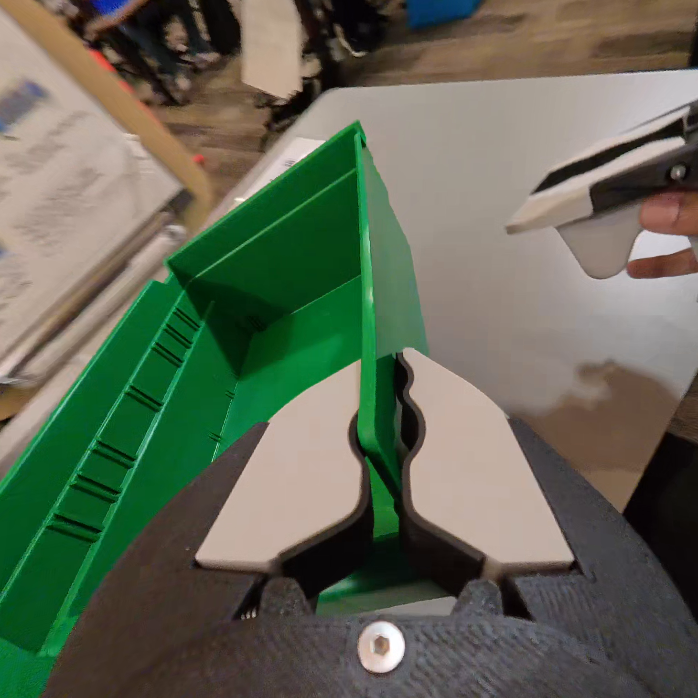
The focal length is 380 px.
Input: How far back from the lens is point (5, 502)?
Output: Approximately 200 millimeters.
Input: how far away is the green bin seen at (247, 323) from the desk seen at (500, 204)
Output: About 312 millimeters.
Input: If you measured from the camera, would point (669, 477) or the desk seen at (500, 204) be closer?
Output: Point (669, 477) is the nearer one.
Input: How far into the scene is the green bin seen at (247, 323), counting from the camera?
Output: It's 376 millimeters away.
